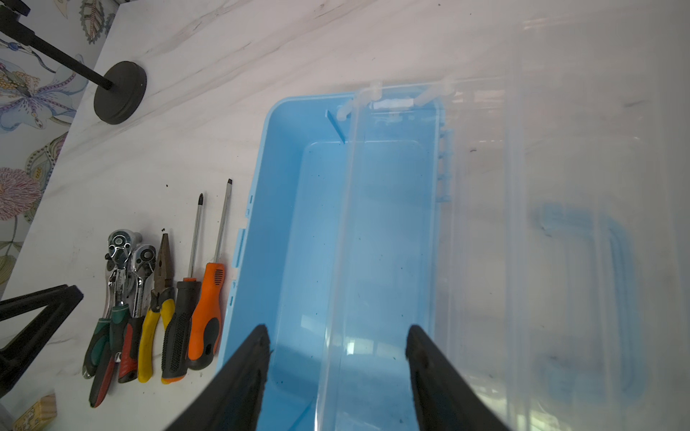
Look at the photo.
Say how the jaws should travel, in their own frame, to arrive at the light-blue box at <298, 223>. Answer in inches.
left by 1.5, down by 2.0, forward by 6.5
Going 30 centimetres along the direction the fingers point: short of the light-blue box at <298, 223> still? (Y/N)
N.
